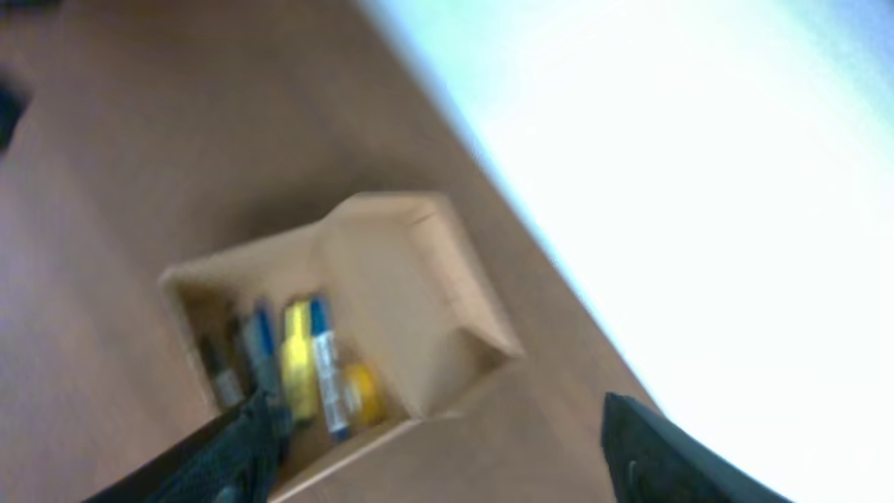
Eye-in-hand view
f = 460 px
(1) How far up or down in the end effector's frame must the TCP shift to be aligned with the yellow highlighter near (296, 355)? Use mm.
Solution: down 206 mm
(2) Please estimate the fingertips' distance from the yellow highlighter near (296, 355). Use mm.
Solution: 381 mm
